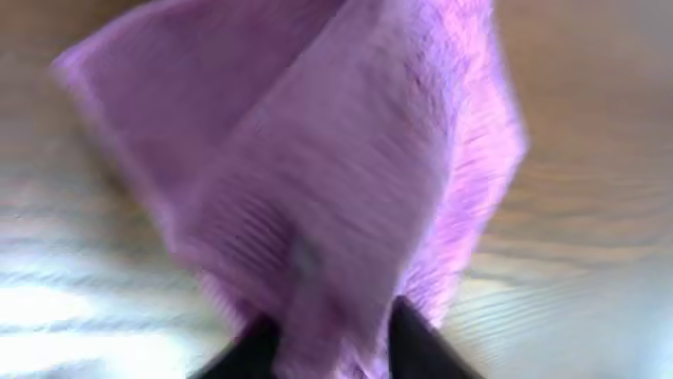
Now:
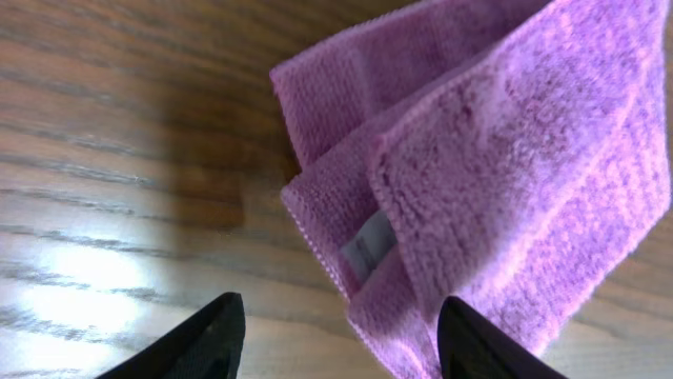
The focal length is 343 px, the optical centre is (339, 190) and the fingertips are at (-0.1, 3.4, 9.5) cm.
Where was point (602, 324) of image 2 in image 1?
[495, 275]
